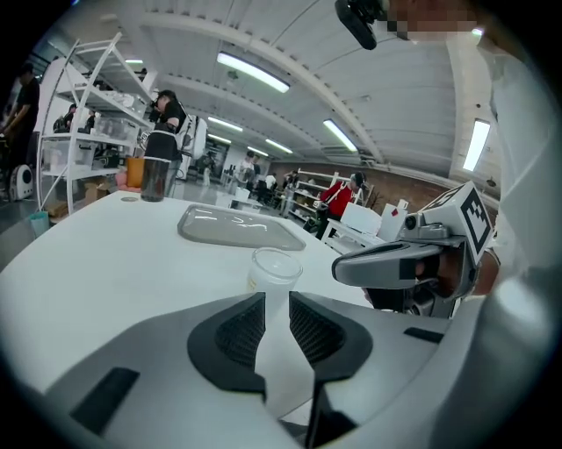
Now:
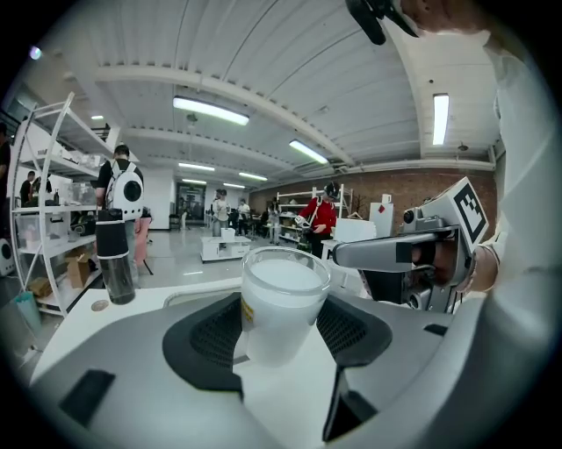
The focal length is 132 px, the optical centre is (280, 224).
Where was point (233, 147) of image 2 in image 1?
[266, 112]
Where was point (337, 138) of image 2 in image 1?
[372, 130]
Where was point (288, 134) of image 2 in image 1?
[324, 112]
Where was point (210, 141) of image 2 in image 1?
[244, 101]
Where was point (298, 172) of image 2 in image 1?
[324, 153]
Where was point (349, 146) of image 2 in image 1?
[381, 142]
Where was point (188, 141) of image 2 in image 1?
[222, 97]
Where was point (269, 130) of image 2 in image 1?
[306, 103]
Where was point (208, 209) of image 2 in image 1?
[227, 168]
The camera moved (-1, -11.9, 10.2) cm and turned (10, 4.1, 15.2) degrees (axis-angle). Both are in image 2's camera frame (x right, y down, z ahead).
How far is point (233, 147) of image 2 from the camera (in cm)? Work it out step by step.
Match in image 1: (266, 112)
Lens distortion: too large to triangulate
Estimated depth ≈ 330.3 cm
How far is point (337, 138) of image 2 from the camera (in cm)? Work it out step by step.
Match in image 1: (372, 130)
Lens distortion: too large to triangulate
Estimated depth ≈ 257.5 cm
